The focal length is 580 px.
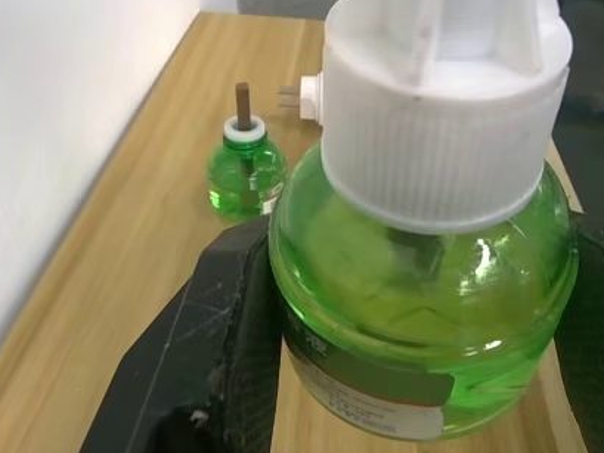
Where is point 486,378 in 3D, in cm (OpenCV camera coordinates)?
(2.3, 1.9, 7.2)

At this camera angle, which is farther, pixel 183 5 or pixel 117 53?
pixel 183 5

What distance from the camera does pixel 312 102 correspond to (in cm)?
38.1

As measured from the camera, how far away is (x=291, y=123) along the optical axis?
399 mm

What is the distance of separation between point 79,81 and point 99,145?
1.79 inches

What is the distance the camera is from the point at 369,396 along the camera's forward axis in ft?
0.248

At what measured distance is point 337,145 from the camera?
63mm

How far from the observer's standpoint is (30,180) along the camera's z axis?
0.945 feet

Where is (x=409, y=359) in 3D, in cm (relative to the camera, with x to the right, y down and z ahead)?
(1.3, 1.5, 6.9)

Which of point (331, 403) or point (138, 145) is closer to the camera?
point (331, 403)

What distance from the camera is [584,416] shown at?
76mm

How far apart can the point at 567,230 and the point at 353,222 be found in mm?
29

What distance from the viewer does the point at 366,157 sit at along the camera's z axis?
60mm

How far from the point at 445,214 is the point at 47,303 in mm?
263

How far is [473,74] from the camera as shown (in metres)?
0.054

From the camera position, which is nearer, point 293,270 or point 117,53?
point 293,270

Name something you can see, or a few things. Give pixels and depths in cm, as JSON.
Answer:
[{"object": "white mosquito repellent heater", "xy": [309, 95], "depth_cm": 38.0}]
